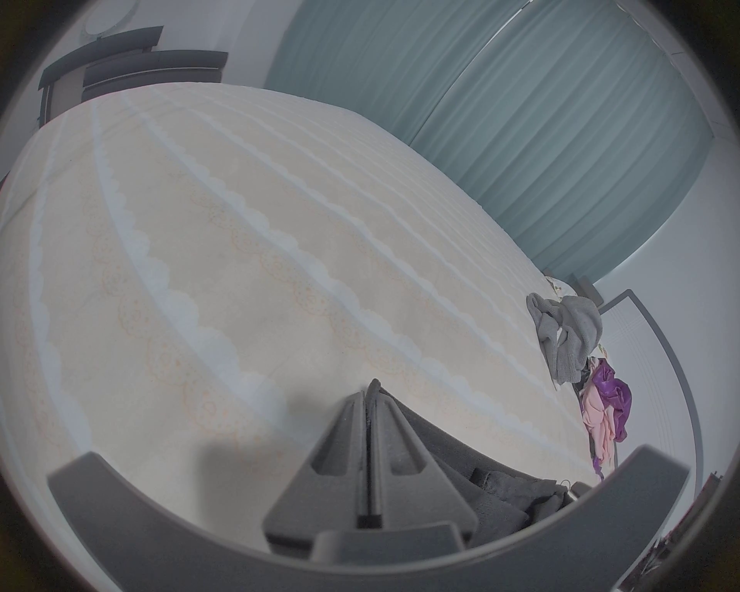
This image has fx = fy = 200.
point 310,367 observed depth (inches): 3.7
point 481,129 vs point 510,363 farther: point 481,129
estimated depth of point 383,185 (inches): 11.2
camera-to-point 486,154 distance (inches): 38.6
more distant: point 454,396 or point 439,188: point 439,188
